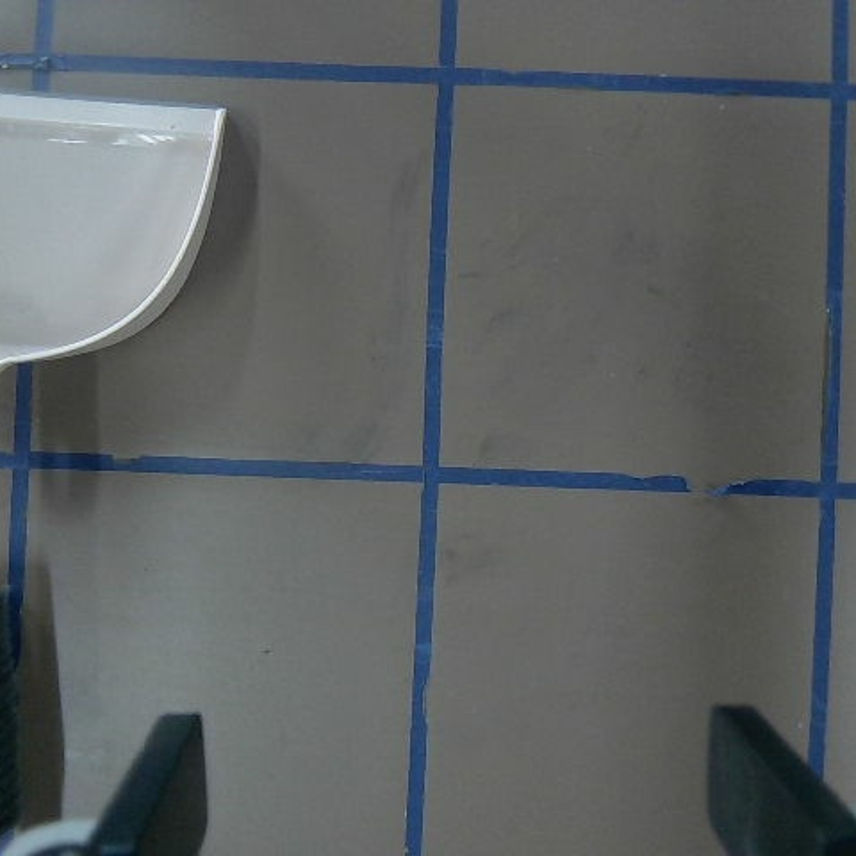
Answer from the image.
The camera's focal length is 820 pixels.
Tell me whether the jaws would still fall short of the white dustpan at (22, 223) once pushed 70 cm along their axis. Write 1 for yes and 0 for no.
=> 0
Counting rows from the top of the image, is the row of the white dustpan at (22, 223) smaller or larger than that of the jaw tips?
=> Smaller
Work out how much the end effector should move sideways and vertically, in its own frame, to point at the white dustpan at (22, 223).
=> Left: 231 mm / up: 148 mm
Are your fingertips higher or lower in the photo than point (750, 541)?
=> Lower
